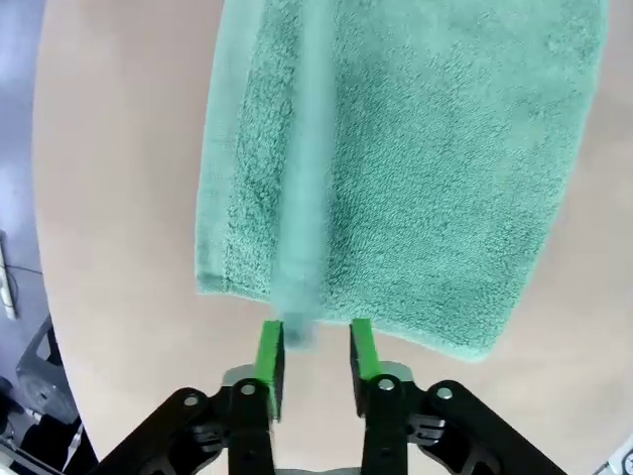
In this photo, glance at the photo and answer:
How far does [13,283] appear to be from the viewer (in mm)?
1339

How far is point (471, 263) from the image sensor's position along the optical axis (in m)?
0.181

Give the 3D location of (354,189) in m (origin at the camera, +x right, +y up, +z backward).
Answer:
(0.017, 0.022, -0.168)

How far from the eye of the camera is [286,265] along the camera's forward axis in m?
0.183

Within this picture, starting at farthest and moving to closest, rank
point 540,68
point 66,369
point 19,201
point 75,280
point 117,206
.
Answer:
point 19,201 > point 66,369 > point 75,280 > point 117,206 > point 540,68

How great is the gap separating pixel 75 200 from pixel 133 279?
59mm

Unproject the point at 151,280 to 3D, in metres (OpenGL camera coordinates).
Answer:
(-0.095, -0.025, -0.197)

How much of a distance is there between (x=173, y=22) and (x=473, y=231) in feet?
0.581

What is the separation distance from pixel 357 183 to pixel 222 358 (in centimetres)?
13.8

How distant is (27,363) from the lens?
1.004 metres

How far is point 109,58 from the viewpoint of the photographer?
0.480 ft

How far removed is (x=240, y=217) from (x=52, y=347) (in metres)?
1.563

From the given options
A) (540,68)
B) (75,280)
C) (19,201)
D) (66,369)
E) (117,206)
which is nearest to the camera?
(540,68)

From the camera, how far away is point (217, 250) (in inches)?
7.29

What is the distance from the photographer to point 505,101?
0.481ft

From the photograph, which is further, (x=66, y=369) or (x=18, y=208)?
(x=18, y=208)

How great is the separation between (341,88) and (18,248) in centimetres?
174.6

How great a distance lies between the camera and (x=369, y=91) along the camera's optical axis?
0.490ft

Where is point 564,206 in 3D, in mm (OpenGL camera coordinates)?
(134, 18, -165)

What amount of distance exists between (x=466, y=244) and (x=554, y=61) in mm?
106

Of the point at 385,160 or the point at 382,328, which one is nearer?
the point at 385,160

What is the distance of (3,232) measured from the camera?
1.225 meters

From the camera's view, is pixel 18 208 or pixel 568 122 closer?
pixel 568 122
